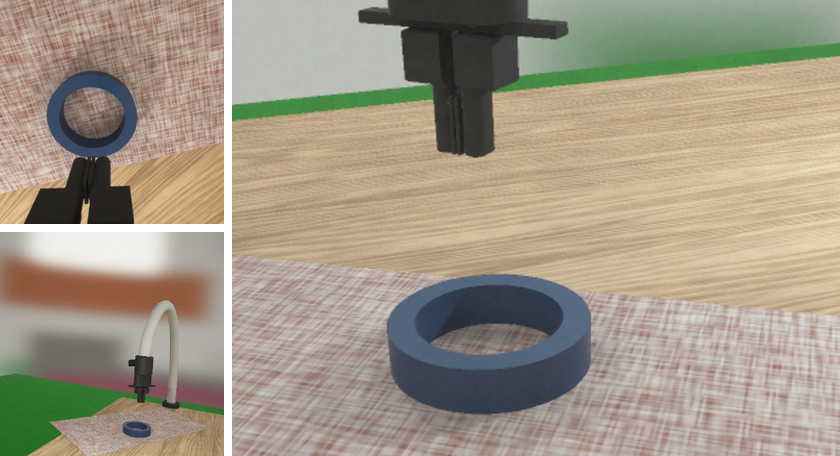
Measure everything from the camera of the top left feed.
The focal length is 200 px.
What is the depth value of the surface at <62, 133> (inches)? roughly 9.2 inches
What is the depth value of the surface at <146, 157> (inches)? roughly 10.8 inches
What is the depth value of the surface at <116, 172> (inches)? roughly 11.3 inches
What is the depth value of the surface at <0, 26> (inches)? roughly 8.4 inches
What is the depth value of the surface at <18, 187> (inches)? roughly 11.5 inches
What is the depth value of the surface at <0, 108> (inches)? roughly 9.7 inches
